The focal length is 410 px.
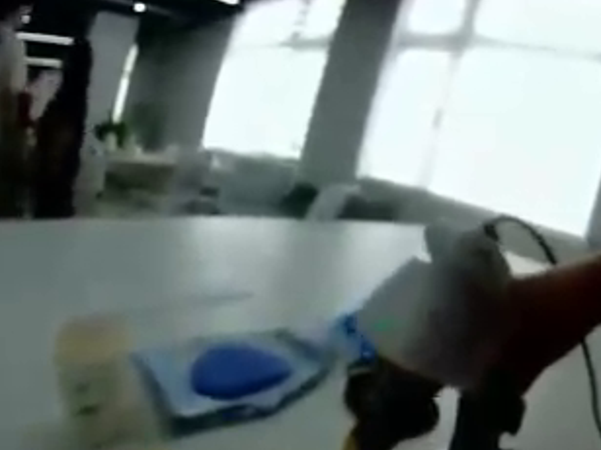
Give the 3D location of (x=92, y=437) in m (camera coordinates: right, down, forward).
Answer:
(-0.179, 0.154, 0.272)

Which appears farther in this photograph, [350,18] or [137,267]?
[350,18]

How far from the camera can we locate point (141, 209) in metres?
2.86

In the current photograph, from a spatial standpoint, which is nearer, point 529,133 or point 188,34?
point 529,133

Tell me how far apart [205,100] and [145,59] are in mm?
1989

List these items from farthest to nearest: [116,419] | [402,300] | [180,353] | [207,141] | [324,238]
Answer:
[207,141] → [324,238] → [180,353] → [116,419] → [402,300]

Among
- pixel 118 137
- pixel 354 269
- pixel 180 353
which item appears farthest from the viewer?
pixel 118 137

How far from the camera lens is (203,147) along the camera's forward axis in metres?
4.80

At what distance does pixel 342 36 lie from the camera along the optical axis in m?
3.37

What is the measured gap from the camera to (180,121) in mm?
5025

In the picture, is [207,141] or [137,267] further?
[207,141]

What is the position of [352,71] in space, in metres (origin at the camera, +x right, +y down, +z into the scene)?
(0.365, -1.286, 3.273)

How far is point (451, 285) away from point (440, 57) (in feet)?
9.80

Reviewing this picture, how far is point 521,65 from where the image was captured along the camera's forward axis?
2.28 meters

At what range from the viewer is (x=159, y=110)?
17.636 feet

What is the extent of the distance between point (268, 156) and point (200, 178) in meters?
1.14

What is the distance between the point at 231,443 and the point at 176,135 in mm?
5175

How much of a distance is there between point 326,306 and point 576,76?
233.0 centimetres

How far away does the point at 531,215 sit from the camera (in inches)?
87.19

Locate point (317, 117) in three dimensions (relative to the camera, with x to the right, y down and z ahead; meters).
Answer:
(0.111, -0.926, 3.516)

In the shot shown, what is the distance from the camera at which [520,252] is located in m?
2.24

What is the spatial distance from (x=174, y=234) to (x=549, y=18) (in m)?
2.58

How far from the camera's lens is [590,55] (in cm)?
193.7
